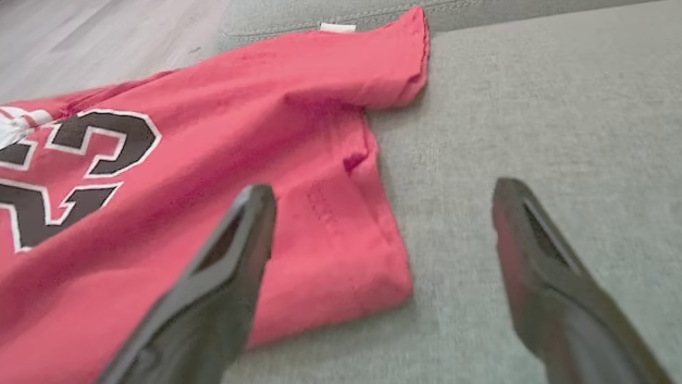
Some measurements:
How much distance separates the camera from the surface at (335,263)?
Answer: From where the picture was taken, the surface at (335,263) is about 169 millimeters away.
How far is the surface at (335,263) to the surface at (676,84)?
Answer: The segment joining the surface at (335,263) and the surface at (676,84) has a length of 171 millimeters.
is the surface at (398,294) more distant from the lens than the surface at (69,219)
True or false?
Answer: false
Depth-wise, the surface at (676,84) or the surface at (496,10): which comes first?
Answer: Of the surface at (676,84) and the surface at (496,10), the camera is closer to the surface at (676,84).
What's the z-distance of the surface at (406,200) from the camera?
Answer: The surface at (406,200) sits 204 millimeters from the camera.
